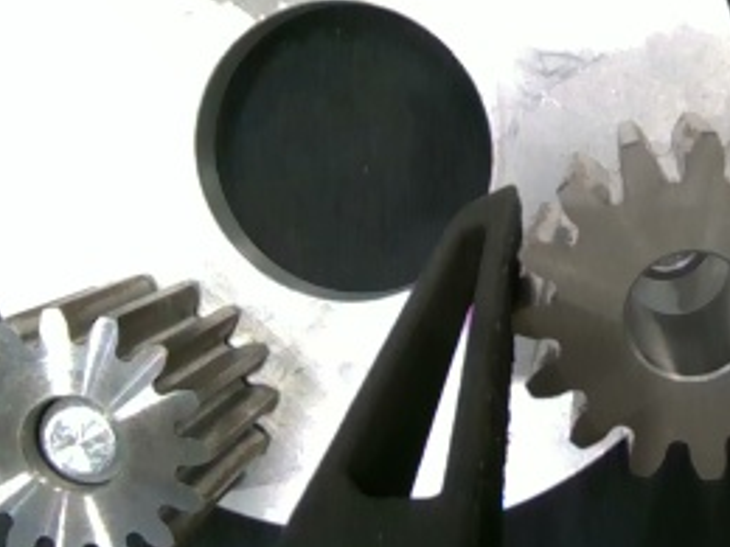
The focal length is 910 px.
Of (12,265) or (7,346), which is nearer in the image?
(7,346)

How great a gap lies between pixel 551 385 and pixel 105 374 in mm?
71

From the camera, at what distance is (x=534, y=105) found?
150mm

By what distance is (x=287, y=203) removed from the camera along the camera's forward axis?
0.562 feet

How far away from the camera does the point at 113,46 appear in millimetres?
167

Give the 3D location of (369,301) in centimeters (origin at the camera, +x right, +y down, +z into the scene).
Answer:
(0.2, 0.5, 16.5)

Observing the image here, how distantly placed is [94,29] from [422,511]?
12.0 cm

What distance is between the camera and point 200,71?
0.164 meters

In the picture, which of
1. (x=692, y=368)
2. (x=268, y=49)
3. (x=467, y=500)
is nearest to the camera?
(x=467, y=500)

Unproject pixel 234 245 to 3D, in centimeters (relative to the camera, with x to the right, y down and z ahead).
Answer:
(-2.1, -0.5, 16.9)

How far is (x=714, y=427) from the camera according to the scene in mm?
101

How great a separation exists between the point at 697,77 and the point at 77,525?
4.69 inches

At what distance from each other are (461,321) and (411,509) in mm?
31

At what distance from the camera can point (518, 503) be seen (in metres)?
0.164

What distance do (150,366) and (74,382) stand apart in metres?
0.012

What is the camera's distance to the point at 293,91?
0.549 feet

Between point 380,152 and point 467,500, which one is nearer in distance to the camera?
point 467,500

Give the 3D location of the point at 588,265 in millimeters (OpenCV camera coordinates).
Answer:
(25, -1, 102)

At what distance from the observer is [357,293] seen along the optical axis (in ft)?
0.552

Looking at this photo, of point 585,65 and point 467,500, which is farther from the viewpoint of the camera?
point 585,65

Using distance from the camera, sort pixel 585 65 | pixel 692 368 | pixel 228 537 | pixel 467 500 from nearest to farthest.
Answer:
pixel 467 500 < pixel 692 368 < pixel 585 65 < pixel 228 537

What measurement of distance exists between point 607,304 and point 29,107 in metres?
0.114

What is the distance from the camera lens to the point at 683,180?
97 millimetres
